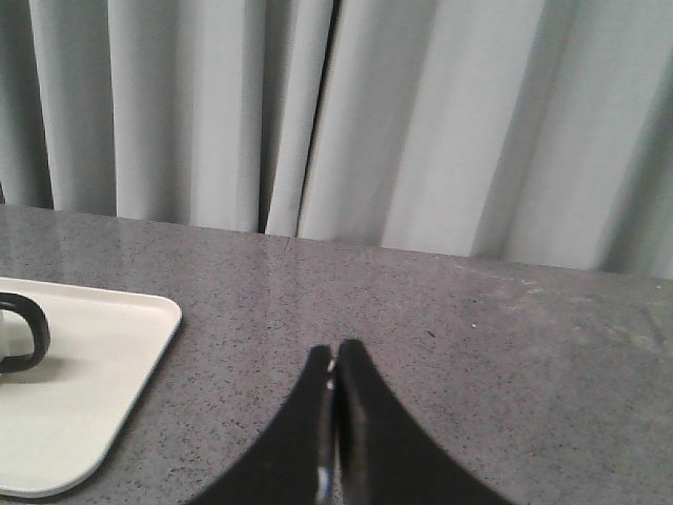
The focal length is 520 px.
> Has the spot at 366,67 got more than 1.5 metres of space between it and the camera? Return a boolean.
false
